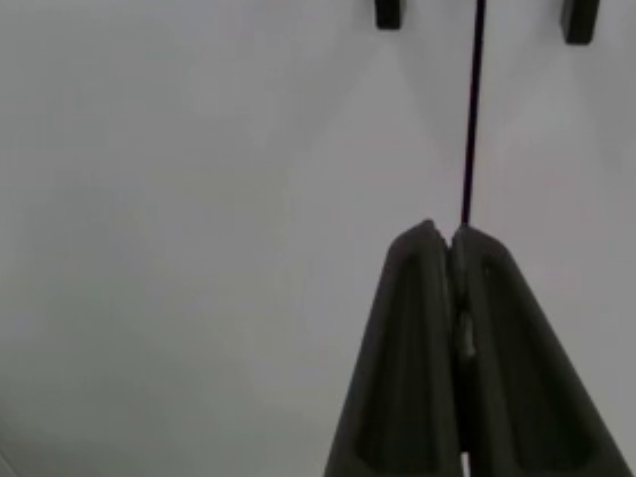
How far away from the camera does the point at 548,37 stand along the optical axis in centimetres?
32.6

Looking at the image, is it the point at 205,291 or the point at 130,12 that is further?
the point at 205,291

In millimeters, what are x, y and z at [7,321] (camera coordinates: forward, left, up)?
(535, 213, -58)

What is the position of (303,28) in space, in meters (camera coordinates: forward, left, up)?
(0.343, 0.006, 0.095)

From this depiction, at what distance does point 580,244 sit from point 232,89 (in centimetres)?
20.5

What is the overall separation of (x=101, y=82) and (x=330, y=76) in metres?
0.115

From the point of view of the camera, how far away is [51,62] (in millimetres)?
379

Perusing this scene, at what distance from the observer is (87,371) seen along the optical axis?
56.3cm

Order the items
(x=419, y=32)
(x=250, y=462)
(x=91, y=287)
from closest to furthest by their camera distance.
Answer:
(x=419, y=32)
(x=91, y=287)
(x=250, y=462)

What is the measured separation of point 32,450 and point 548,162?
1.691 feet

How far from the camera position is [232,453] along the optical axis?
616mm

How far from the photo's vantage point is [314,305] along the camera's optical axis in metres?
0.474

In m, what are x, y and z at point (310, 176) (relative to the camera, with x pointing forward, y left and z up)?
(0.403, 0.004, 0.033)

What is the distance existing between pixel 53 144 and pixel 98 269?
0.315 feet

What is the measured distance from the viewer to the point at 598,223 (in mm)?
392

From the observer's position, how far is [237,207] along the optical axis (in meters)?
0.427

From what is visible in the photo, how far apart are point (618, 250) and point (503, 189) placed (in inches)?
3.13

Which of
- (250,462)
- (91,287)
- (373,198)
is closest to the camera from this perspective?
(373,198)

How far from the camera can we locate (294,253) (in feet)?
1.458

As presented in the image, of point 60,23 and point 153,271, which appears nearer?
point 60,23

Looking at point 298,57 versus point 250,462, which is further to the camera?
point 250,462

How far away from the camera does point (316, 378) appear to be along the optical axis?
52.8 cm

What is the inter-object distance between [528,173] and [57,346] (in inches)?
14.02
